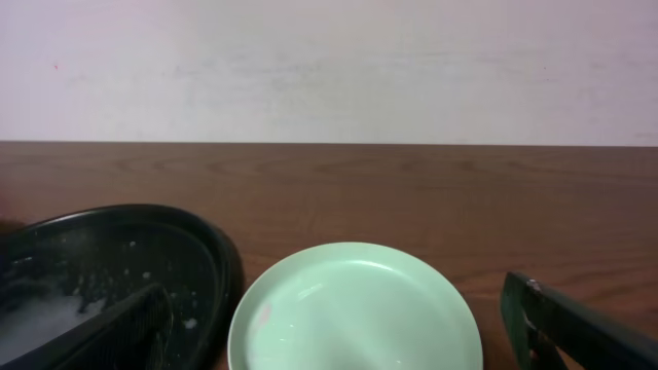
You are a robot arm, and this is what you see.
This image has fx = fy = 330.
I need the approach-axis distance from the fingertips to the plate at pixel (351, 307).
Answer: Roughly 6.1 in ahead of the tips.
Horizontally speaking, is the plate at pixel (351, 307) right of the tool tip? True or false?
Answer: true
